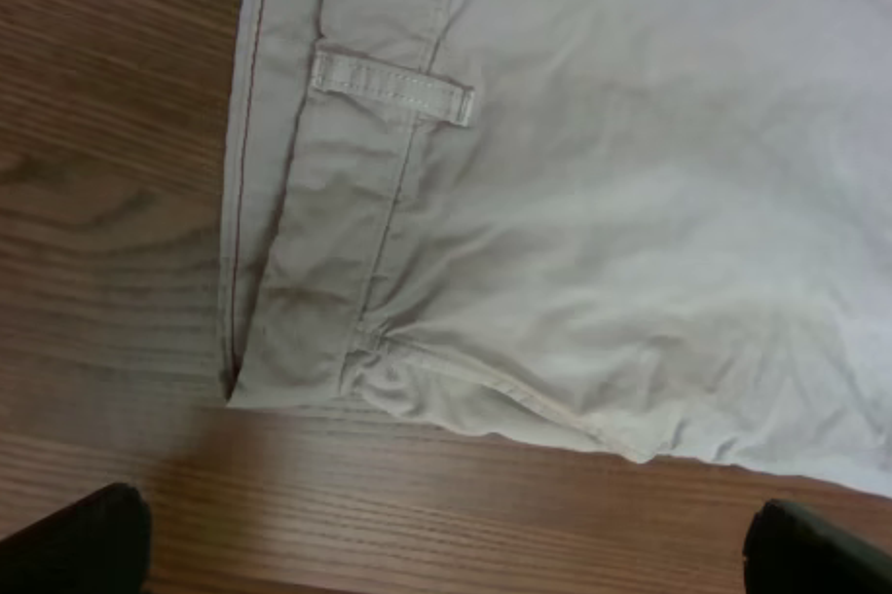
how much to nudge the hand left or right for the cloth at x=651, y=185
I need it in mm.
right by 77 mm
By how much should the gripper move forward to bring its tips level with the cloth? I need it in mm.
roughly 168 mm
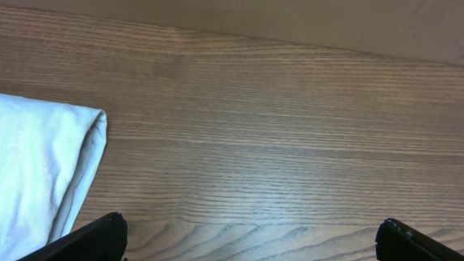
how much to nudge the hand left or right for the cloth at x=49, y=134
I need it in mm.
left by 181 mm
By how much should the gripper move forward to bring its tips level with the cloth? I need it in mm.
roughly 137 mm
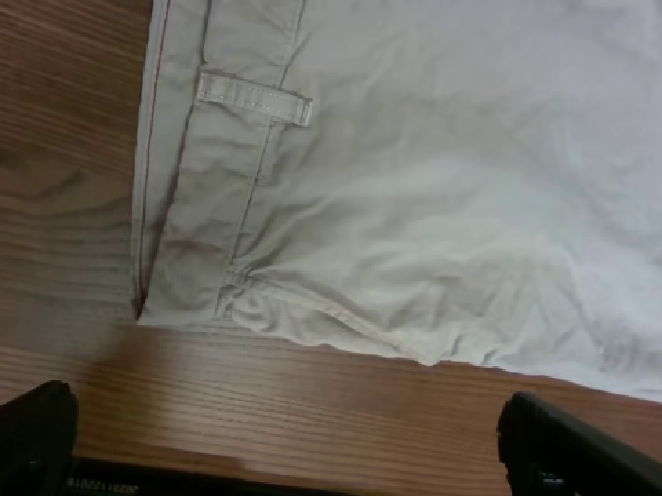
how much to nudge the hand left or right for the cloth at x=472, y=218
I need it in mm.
right by 104 mm
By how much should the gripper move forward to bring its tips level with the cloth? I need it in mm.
roughly 168 mm
